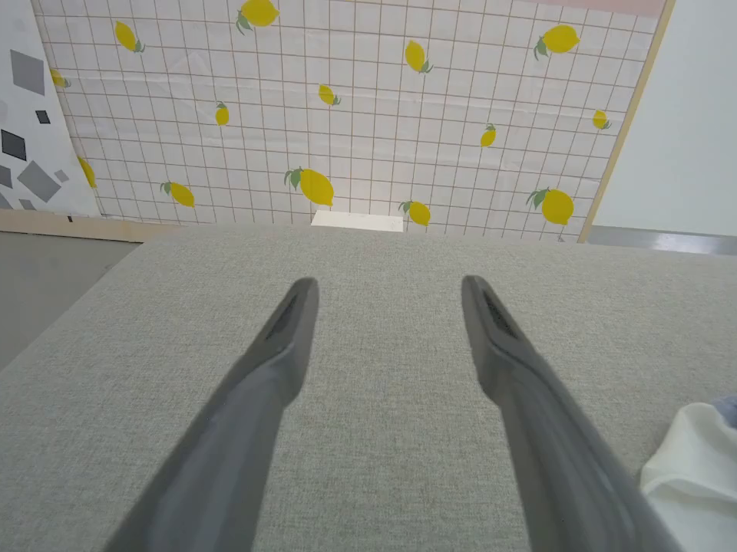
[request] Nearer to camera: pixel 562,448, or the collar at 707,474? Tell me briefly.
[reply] Pixel 562,448 is closer to the camera.
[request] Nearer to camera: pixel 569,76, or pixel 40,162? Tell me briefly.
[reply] Pixel 569,76 is closer to the camera.
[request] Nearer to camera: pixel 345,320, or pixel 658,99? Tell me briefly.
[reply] Pixel 345,320 is closer to the camera.
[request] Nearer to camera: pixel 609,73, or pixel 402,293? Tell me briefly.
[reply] Pixel 402,293 is closer to the camera.
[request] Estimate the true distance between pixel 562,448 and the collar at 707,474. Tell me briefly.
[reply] Around 21.2 cm.
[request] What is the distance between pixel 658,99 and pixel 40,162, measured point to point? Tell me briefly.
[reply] I get 156.5 cm.
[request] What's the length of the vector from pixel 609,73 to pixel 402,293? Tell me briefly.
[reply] That's roughly 75.5 cm.
